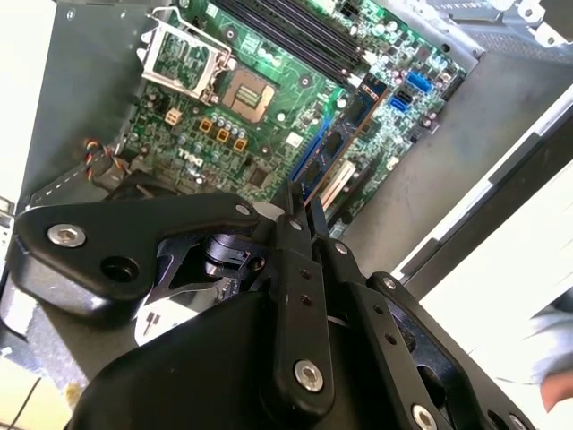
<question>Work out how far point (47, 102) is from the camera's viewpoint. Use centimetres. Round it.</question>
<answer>Approximately 20 cm.</answer>
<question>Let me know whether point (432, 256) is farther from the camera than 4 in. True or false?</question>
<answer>True.</answer>
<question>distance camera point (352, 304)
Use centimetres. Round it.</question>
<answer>Approximately 9 cm.</answer>
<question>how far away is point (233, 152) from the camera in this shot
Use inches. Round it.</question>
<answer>Approximately 14 in.</answer>
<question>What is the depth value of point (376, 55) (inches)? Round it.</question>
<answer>Approximately 12 in.</answer>
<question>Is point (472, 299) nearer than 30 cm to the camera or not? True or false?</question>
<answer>False.</answer>
